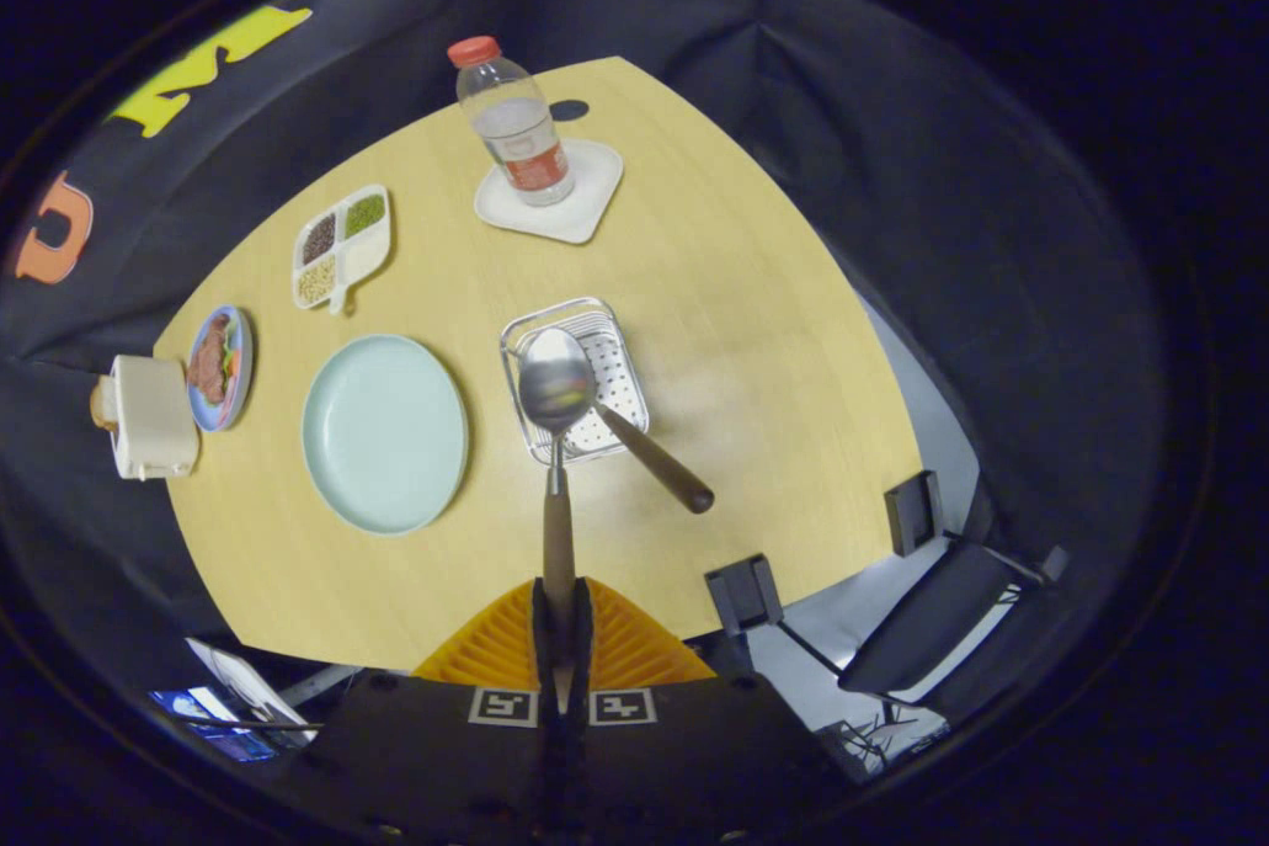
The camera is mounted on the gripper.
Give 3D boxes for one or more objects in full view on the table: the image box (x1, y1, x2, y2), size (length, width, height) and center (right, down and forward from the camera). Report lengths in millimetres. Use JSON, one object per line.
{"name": "light blue plate", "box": [302, 335, 468, 536], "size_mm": [217, 200, 19], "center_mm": [-246, 16, 320]}

